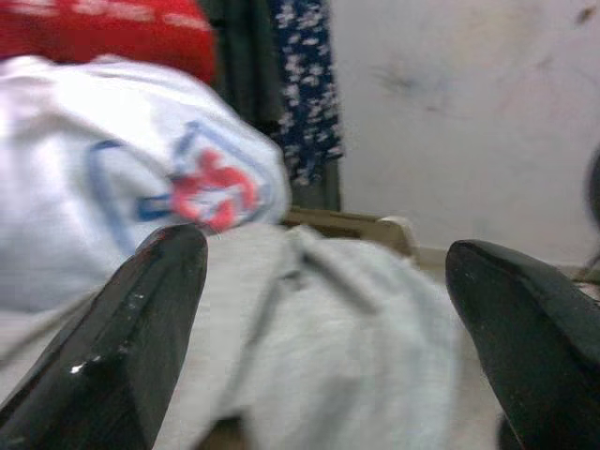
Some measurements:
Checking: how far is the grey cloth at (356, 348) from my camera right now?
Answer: 0.215 m
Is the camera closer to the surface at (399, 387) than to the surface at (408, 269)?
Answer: yep
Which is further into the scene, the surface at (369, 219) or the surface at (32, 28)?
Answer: the surface at (369, 219)
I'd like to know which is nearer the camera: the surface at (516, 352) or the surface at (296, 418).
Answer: the surface at (516, 352)
